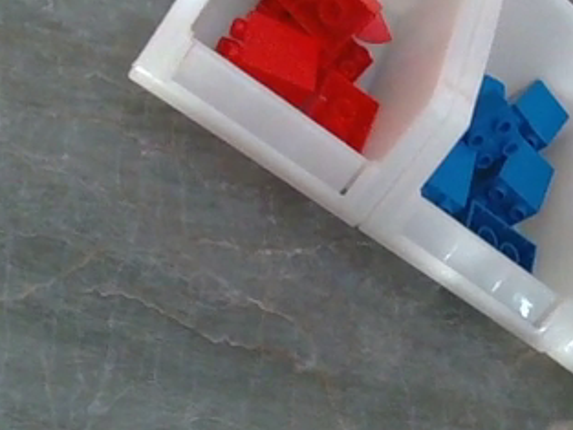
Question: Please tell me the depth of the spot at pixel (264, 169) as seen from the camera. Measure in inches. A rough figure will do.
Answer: 14in

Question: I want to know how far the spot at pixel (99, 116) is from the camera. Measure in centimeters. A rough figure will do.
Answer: 32cm

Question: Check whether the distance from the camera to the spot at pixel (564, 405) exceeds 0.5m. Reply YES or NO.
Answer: NO

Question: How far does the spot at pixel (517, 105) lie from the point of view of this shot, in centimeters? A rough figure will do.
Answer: 41cm

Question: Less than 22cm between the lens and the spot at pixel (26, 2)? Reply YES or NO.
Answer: NO

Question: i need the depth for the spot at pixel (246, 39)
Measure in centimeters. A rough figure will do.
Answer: 33cm

